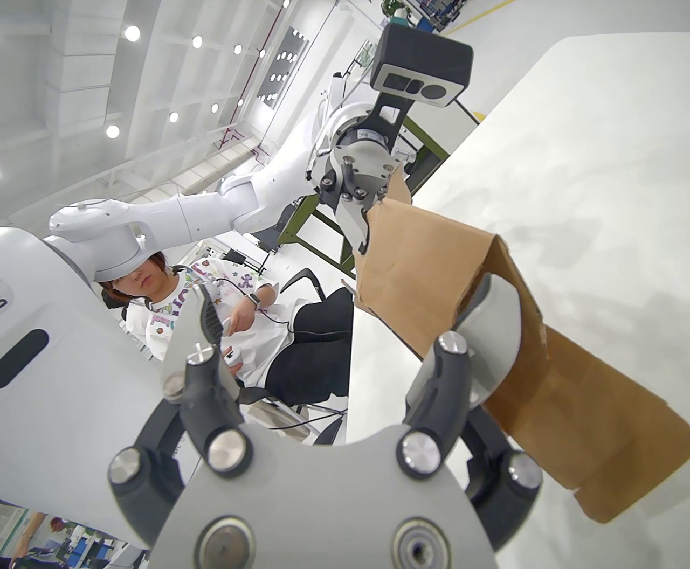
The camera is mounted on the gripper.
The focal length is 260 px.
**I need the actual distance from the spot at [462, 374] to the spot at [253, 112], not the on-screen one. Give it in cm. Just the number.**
736.1

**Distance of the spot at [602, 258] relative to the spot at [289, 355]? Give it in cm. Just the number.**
78.6

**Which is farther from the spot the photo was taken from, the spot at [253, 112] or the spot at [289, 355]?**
spot at [253, 112]

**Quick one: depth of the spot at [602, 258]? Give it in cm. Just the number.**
21.2

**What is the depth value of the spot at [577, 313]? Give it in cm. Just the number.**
20.9

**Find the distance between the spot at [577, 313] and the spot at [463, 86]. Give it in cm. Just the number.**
20.8

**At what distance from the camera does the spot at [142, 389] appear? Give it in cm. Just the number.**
34.7

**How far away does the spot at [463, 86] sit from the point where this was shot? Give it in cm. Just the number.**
17.6

